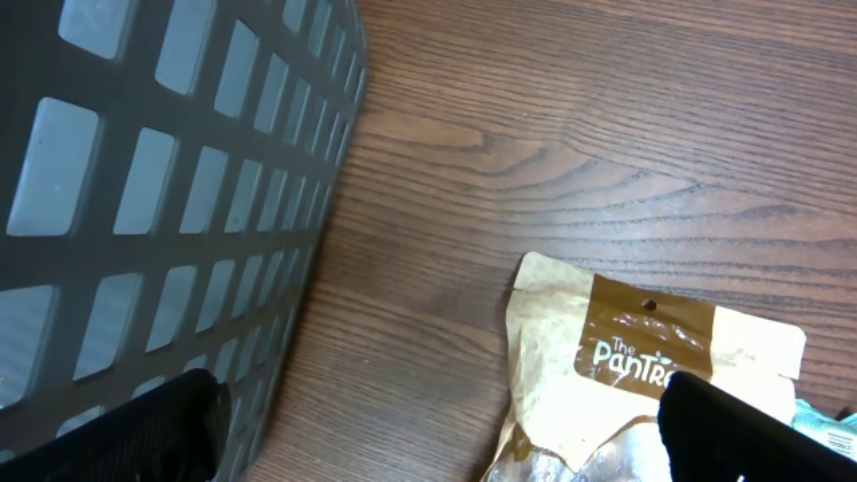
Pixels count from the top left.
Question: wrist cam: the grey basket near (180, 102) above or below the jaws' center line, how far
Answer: 2.2 inches up

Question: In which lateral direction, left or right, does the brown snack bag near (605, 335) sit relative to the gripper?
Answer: Right

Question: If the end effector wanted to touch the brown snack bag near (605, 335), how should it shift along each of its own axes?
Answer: 3.9 inches right, then 3.2 inches down, then 4.9 inches forward

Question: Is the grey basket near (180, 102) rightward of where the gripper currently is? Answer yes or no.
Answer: No

